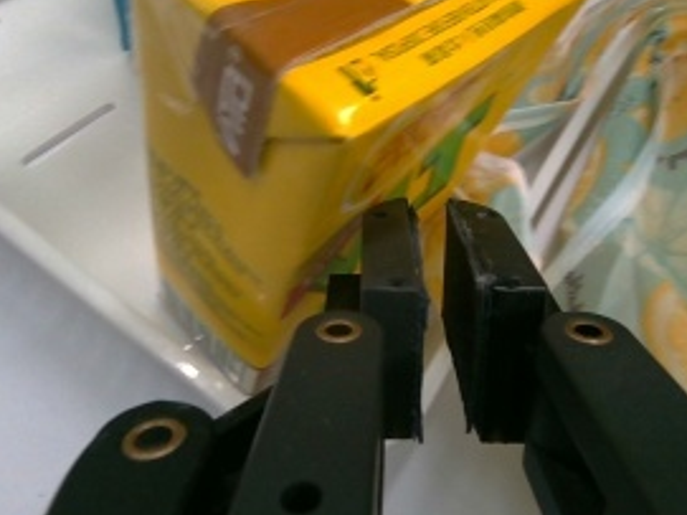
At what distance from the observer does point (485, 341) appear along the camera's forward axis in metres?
0.078

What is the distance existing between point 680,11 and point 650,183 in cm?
8.8

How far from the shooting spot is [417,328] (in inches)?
2.92

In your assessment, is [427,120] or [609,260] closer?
[427,120]

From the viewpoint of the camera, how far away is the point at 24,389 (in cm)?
14.7

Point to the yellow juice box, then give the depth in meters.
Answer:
(318, 125), 0.066 meters

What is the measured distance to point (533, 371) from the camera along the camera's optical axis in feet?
0.256

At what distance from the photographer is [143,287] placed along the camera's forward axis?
163 millimetres

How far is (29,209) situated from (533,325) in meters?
0.153

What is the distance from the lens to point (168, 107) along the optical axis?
8.8 cm

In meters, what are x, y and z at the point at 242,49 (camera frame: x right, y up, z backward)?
(-0.012, 0.026, -0.067)

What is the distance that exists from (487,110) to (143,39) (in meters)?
0.064

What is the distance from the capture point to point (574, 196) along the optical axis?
0.163m

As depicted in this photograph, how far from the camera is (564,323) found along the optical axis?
71mm

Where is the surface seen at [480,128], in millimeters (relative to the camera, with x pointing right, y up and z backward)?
(29, 27, -114)

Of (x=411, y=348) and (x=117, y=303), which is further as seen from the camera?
(x=117, y=303)

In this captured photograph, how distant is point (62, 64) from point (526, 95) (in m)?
0.162

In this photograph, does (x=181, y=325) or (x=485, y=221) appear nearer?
(x=485, y=221)
